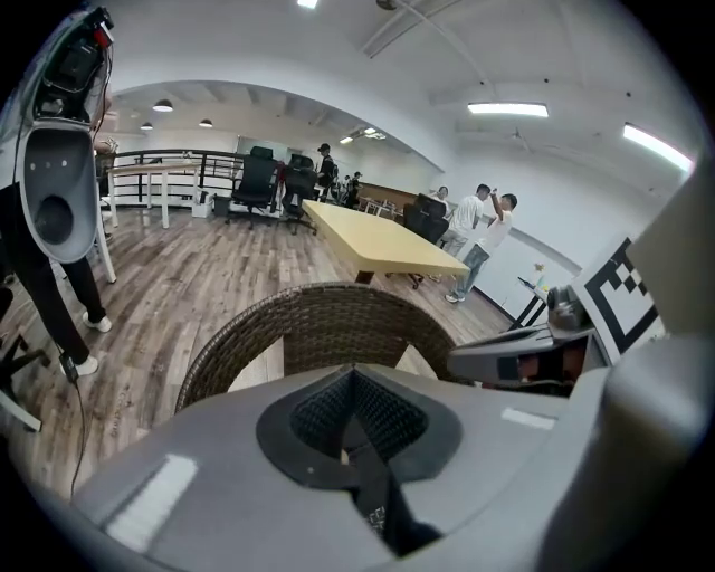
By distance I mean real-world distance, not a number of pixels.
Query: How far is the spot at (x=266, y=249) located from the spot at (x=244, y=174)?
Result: Approximately 1.44 meters.
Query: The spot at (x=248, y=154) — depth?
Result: Approximately 1.97 meters.
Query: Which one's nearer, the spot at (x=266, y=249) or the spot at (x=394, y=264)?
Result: The spot at (x=394, y=264).
